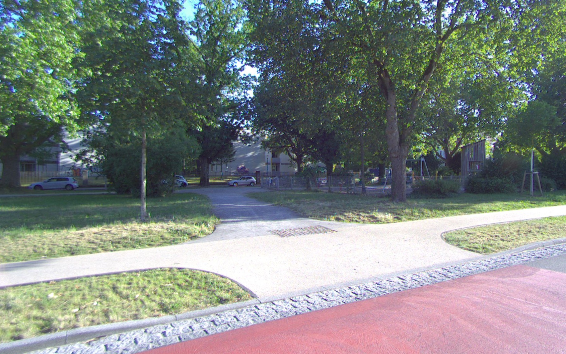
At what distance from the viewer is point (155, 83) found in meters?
7.60

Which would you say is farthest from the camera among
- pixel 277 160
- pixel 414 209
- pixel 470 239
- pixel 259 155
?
pixel 277 160

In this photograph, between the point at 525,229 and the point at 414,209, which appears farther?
the point at 414,209

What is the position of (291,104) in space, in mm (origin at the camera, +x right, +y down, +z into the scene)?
(347, -2650, 12540)

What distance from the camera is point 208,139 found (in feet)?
96.5

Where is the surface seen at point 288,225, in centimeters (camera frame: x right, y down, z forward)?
(16, 127, 911)

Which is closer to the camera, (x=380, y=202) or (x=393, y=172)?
(x=380, y=202)

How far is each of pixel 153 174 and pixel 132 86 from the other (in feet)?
42.2

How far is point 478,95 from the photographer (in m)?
14.9

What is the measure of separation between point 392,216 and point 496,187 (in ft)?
40.3

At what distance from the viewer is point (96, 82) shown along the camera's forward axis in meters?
7.91

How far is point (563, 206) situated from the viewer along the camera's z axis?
43.2 feet

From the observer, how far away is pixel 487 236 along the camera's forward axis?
7807 mm

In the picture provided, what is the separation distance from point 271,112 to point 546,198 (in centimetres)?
1409

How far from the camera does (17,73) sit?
20.0 m

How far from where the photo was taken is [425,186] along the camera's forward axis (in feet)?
57.3

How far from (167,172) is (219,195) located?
468 cm

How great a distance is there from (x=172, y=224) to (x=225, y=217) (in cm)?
188

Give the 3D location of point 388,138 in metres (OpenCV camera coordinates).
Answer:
(4.24, -1.50, 13.06)

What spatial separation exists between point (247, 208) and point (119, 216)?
13.6 ft

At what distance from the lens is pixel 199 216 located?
31.6 ft

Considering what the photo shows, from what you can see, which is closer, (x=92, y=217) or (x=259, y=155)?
(x=92, y=217)

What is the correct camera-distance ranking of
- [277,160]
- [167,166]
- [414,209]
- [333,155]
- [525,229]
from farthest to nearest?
[277,160]
[333,155]
[167,166]
[414,209]
[525,229]
